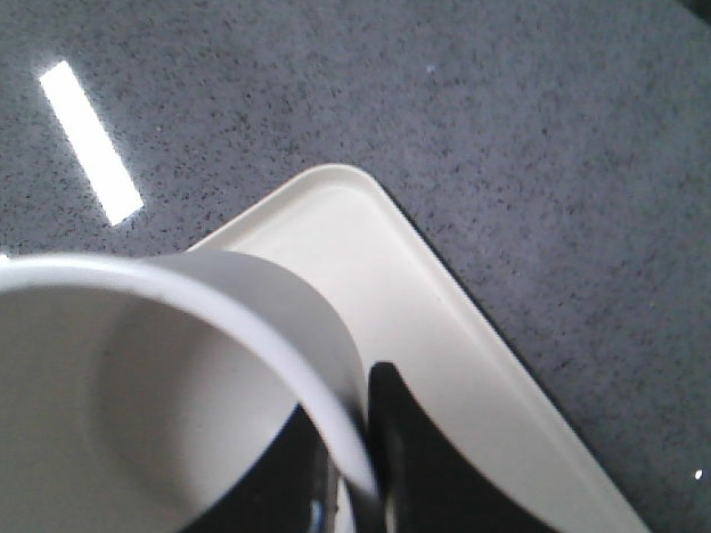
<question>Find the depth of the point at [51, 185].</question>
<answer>I'd estimate 0.375 m.</answer>
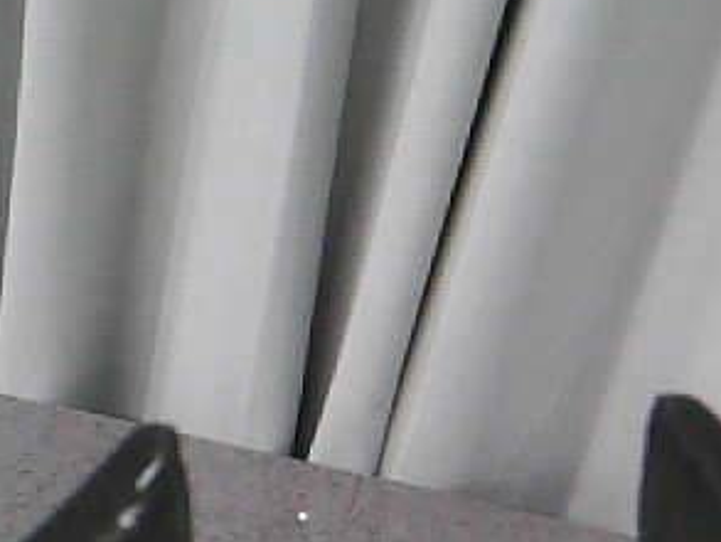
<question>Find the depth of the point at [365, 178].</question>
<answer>I'd estimate 0.668 m.</answer>
